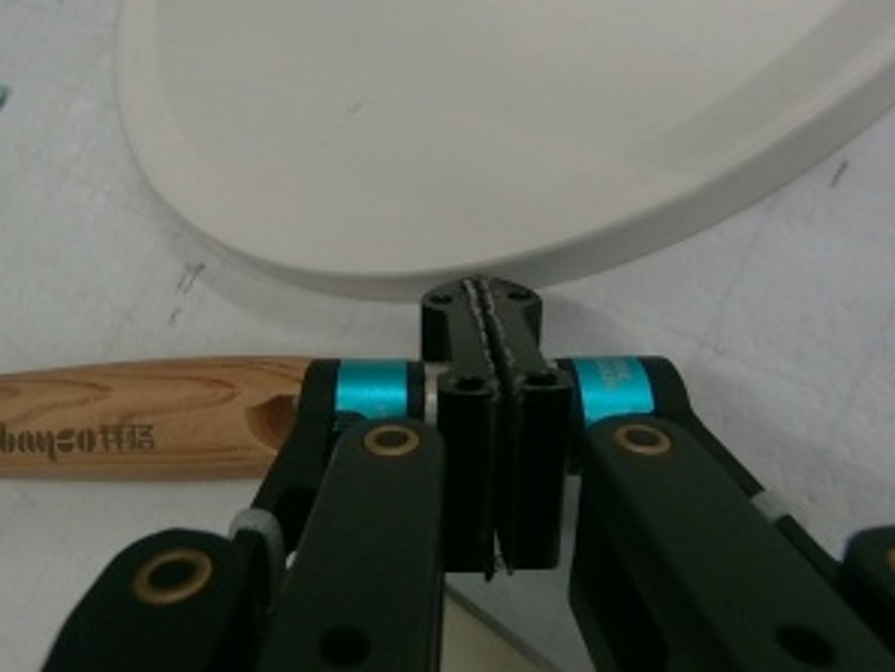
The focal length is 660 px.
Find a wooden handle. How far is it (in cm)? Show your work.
Position in the image: (100, 414)
Endpoints: (100, 366), (100, 480)
Size in the image = 480 - 366 = 114 px
Real size ~ 2.2 cm
Distance from the camera = focal length * real size / size in the image = 660 * 2.2 / 114 = 12.7 cm
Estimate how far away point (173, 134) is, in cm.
15.3
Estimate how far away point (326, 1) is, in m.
0.144
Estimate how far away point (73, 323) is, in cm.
16.6
